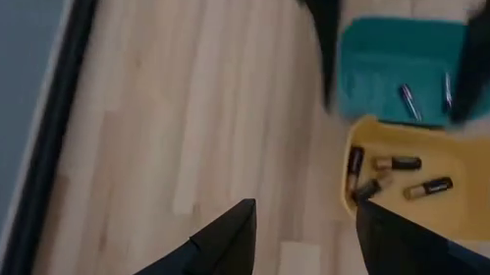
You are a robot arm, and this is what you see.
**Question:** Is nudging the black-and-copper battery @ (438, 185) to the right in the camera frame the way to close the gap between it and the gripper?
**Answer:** no

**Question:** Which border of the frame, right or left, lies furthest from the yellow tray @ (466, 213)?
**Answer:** left

